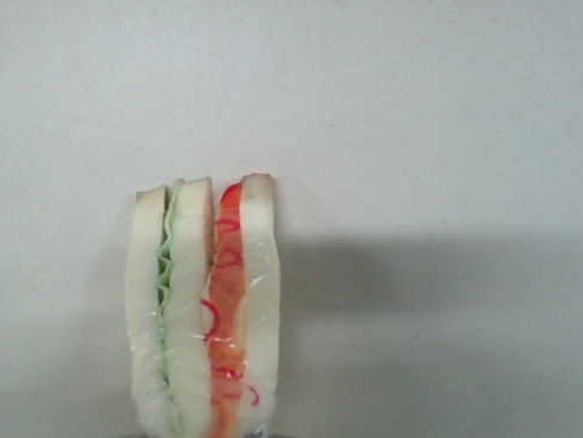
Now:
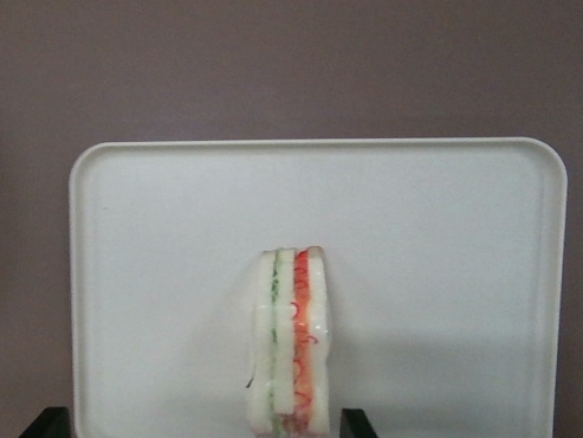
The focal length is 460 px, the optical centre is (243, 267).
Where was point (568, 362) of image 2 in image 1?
out of view
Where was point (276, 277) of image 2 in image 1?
[166, 245]
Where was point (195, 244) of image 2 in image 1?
[8, 188]
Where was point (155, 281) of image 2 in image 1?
out of view
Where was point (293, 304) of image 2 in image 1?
[205, 305]
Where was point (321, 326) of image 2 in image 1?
[267, 353]
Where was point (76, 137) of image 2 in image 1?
out of view
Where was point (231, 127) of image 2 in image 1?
out of view
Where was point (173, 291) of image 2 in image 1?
out of view
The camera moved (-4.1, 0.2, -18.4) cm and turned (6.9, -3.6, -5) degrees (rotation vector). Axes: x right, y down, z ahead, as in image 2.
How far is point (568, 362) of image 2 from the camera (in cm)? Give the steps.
Match in image 1: out of view, so can't triangulate
Depth by eye ≈ 34.9 cm
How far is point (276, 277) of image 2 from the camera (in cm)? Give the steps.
Match in image 1: (166, 245)
Lens distortion: small
Corrected for the turn = (166, 245) rotated by (-6.9, 3.6, 5) degrees = (195, 295)
Parallax in x = 195 − 276 = -81 px
Pixels from centre = 195 − 243 = -48 px
Depth = (focal length × move right − pixels from centre × move ahead) ÷ parallax = (460 × (-4.1) − (-48) × (-18.4)) ÷ (-81) = (-1886 − 883.2) ÷ (-81) = -2769.2 ÷ (-81) = 34.2 cm
